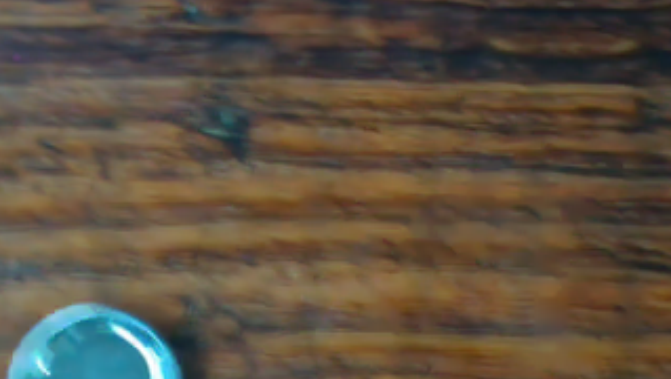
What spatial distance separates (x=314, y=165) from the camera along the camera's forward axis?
36.7cm

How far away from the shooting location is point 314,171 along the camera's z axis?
1.203 feet

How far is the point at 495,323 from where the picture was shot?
0.359m

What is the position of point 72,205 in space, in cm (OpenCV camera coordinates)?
(-10.1, 0.6, 37.0)

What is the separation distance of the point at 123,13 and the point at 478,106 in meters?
0.142

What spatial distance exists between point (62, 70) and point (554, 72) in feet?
0.622

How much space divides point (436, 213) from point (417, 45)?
6.5 cm

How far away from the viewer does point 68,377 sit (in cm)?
35.9

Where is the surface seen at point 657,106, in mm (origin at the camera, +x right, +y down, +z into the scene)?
(124, -32, 362)

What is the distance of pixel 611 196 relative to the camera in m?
0.361

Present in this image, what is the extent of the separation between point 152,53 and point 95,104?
29mm

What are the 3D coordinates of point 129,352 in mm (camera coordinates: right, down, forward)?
(-77, 61, 359)

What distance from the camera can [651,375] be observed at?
0.355 m

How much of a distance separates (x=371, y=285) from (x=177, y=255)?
75 millimetres

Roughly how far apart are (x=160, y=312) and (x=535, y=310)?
0.143 metres

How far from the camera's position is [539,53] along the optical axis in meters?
0.366

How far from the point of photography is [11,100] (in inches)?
14.69

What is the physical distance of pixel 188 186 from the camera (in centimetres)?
36.8
